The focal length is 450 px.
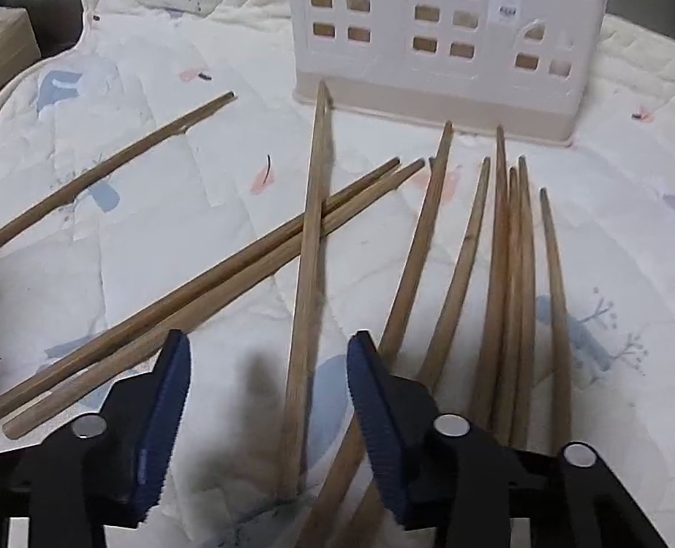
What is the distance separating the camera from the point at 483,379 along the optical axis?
0.519 ft

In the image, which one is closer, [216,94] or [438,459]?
[438,459]

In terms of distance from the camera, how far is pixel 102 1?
340 mm

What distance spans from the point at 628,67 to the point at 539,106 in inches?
5.82

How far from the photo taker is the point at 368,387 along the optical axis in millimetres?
105

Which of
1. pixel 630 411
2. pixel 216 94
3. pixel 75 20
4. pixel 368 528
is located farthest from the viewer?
pixel 75 20

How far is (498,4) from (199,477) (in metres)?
0.258

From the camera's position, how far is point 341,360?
167 mm

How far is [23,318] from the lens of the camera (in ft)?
0.558

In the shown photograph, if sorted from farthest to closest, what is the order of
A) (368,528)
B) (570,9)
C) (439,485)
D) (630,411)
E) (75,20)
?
(75,20) → (570,9) → (630,411) → (368,528) → (439,485)

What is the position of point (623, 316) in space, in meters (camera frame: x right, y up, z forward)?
(0.135, -0.023, 0.179)

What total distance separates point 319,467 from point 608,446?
11.1 centimetres

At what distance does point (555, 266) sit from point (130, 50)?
36.6cm

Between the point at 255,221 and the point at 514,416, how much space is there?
14.5 cm

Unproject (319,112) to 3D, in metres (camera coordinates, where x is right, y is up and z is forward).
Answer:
(-0.009, 0.097, 0.261)

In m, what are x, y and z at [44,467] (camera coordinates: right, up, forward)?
(-0.048, -0.035, 0.060)

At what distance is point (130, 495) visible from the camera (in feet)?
0.207

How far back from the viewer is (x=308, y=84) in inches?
10.83

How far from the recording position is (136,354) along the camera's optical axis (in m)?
0.164

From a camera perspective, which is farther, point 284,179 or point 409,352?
point 284,179

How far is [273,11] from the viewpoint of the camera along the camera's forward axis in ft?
1.073

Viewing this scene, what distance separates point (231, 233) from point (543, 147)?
200 millimetres

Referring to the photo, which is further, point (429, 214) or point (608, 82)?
point (608, 82)
